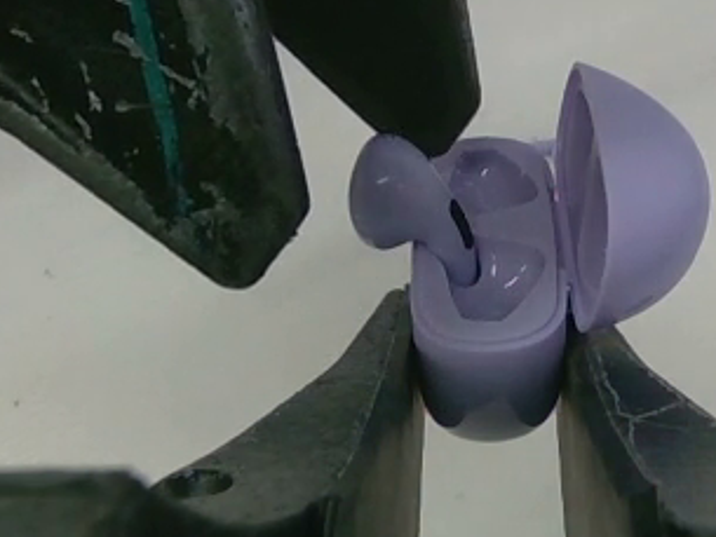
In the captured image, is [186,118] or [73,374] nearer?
[186,118]

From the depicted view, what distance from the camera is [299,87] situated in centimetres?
44.3

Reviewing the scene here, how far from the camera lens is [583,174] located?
0.394ft

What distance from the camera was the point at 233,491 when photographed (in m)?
0.076

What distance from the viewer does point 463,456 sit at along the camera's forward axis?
0.324 metres

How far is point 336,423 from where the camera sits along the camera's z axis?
0.309ft

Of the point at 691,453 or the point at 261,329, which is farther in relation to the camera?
the point at 261,329

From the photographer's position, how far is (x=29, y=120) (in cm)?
9.4

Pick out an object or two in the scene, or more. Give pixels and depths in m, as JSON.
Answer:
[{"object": "lid", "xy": [644, 198], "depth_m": 0.107}, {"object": "lilac charging case", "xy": [498, 376], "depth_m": 0.111}]

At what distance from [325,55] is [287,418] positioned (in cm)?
5.9

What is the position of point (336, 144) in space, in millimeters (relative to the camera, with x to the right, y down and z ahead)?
(-9, -56, 418)

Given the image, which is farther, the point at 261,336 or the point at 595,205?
the point at 261,336

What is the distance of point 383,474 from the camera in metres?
0.090

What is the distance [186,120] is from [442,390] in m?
0.048

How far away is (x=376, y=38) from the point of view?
128 mm

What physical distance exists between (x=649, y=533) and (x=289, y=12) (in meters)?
0.096

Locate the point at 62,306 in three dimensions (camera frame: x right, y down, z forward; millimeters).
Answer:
(-114, 14, 384)

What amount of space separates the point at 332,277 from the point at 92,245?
0.338 ft
